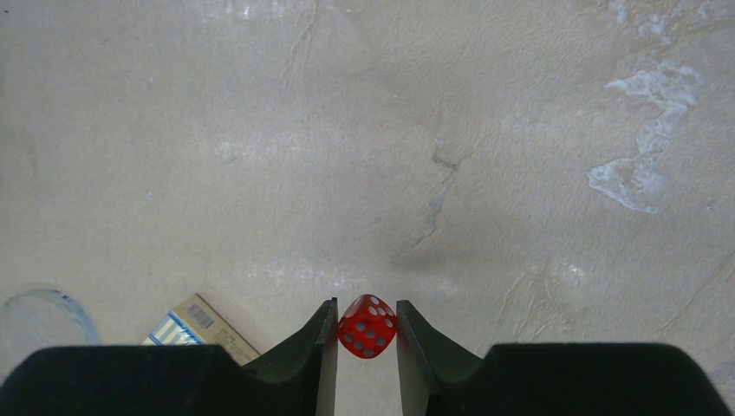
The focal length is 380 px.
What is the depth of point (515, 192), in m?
0.17
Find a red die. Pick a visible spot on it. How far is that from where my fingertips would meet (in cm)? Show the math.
Where the fingertips would meet: at (368, 305), depth ~ 14.6 cm
Red die: at (366, 331), depth ~ 14.4 cm
Forward = object depth - fingertip depth = 14.4 - 14.6 = -0.2 cm
Right of the fingertips ~ -0.1 cm
Down from the fingertips ~ 0.9 cm
Total distance = sqrt(forward**2 + right**2 + down**2) = sqrt((-0.2)**2 + (-0.1)**2 + 0.9**2) = 0.9 cm
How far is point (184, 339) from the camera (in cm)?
19.2
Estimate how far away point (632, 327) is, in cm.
17.0
